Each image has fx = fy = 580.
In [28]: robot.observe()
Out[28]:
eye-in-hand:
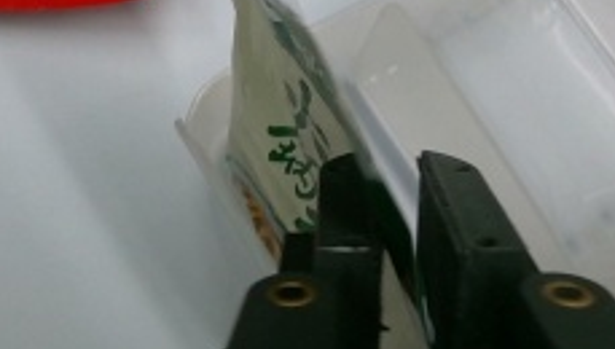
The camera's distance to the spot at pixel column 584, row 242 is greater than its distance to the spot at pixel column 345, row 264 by 18.8 cm.
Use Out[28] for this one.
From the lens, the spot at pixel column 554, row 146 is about 27.9 cm away.
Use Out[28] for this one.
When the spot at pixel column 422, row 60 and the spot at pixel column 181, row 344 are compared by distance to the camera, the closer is the spot at pixel column 181, row 344.
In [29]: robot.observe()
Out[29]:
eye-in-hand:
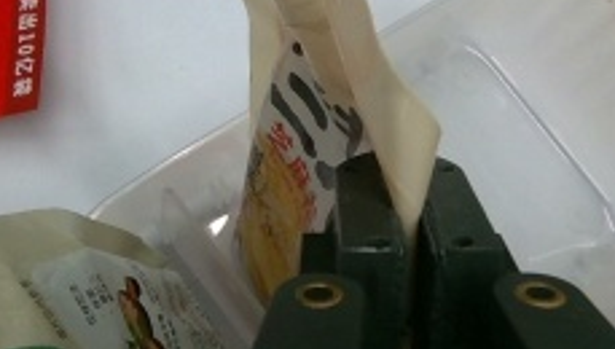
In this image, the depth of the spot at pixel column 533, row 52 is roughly 27.3 cm.
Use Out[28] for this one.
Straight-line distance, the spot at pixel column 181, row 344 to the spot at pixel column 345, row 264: 16.6 cm.
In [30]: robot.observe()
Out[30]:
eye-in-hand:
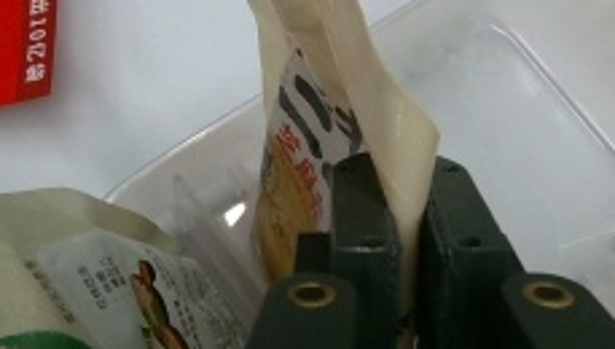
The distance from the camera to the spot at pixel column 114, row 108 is 23.7 cm.
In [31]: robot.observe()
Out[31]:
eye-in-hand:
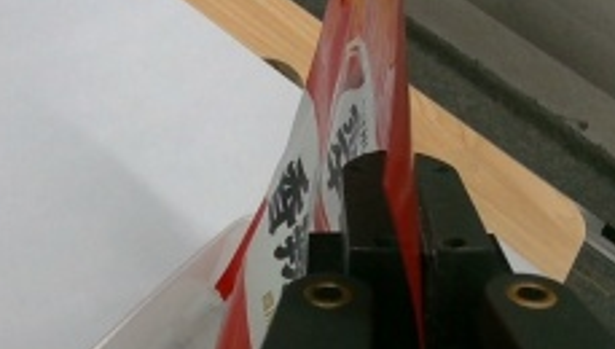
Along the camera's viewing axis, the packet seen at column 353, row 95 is 12.7 cm out.
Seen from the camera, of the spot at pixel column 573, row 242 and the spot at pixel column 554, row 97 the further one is the spot at pixel column 554, row 97.
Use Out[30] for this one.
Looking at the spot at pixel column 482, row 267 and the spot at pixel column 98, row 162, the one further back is the spot at pixel column 98, row 162.
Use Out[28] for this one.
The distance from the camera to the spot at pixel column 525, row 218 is 26.3 cm.
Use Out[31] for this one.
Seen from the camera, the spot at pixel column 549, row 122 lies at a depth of 136.4 cm.
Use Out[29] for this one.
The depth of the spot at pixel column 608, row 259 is 27.2 cm.
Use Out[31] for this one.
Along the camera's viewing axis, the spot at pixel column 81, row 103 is 35.7 cm out.
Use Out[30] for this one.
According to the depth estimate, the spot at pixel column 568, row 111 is 27.4 cm from the camera.
